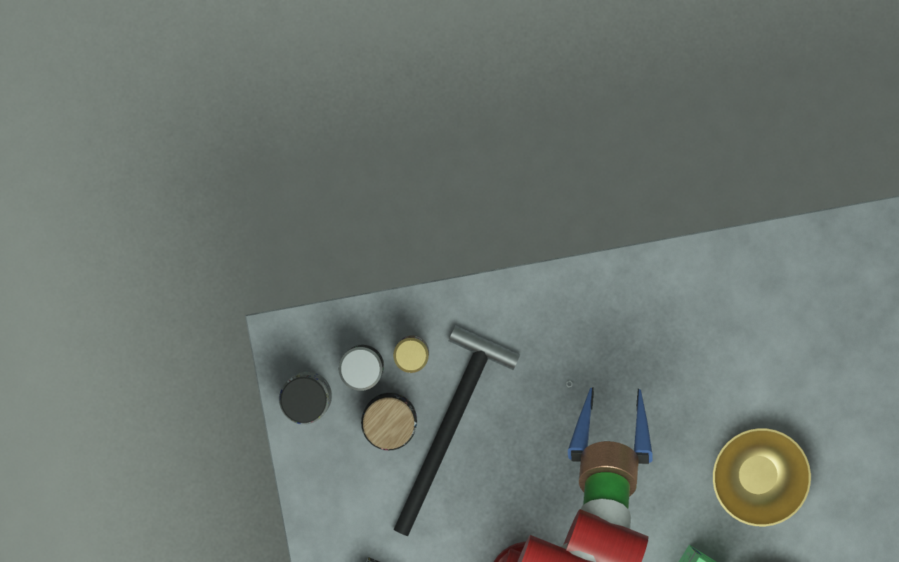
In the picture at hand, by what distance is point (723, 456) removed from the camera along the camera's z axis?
184.73 inches

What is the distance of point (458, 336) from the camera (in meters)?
4.697

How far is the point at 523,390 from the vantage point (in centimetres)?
472.4

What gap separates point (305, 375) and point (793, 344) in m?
0.762

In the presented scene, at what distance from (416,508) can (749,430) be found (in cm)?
52.5

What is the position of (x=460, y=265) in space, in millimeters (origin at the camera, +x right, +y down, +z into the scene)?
(20, -28, 5638)

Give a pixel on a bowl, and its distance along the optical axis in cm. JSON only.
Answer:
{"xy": [761, 477], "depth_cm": 472.1}

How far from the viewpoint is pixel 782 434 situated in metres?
4.666

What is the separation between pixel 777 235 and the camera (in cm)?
472.2

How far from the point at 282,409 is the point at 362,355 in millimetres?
145

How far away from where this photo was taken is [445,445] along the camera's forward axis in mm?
4702

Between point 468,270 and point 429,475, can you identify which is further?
point 468,270

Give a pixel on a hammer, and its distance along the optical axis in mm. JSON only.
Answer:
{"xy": [453, 416], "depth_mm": 4699}

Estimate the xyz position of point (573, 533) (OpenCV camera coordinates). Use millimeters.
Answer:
(173, 352, 4253)

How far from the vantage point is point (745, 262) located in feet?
15.492

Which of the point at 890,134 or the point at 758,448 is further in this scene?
the point at 890,134

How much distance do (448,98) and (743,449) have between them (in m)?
1.189

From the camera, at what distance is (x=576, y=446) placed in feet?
14.467

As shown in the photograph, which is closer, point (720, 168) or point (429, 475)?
point (429, 475)
